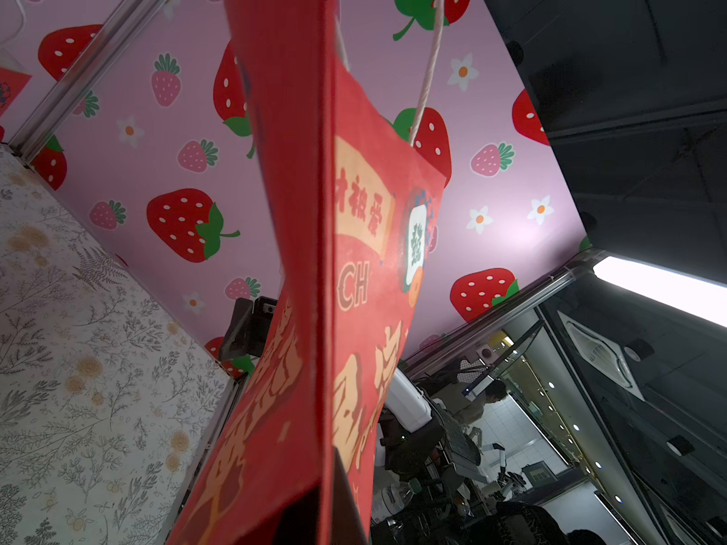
How far away from the viewer does the spot at pixel (88, 459) sit? (in cm)
38.0 cm
Which is closer to where the photo was taken from, the spot at pixel (155, 423) or the spot at pixel (464, 213)?
the spot at pixel (155, 423)
From the camera's point of view, which is nearer: the bag at (328, 283) or the back wall at (108, 168)?
the bag
